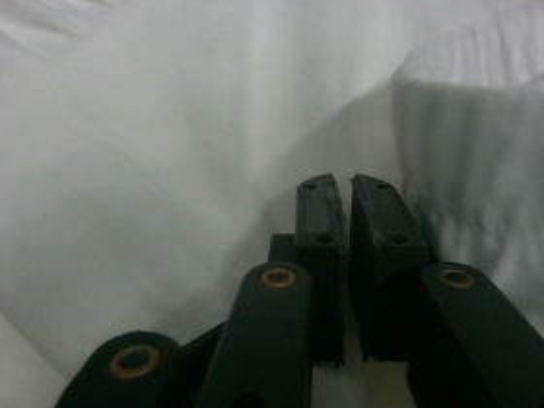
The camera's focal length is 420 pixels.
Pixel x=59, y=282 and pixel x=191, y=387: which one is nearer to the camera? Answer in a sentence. Measured from the camera, the closer of pixel x=59, y=282 and pixel x=191, y=387 is pixel x=191, y=387.
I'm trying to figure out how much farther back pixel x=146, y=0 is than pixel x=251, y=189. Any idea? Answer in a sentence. Pixel x=146, y=0 is more remote from the camera than pixel x=251, y=189 by 3.1 centimeters.
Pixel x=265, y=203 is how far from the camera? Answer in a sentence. The estimated depth of pixel x=265, y=203 from the camera is 14.5 centimeters.
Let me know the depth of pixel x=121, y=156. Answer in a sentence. The z-distance from the camera to pixel x=121, y=156 is 14.8 centimeters.
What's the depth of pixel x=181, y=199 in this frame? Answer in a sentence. Pixel x=181, y=199 has a depth from the camera of 14.5 centimeters.
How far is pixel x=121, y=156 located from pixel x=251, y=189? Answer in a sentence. The Euclidean distance from pixel x=121, y=156 to pixel x=251, y=189 measures 4.6 centimeters.
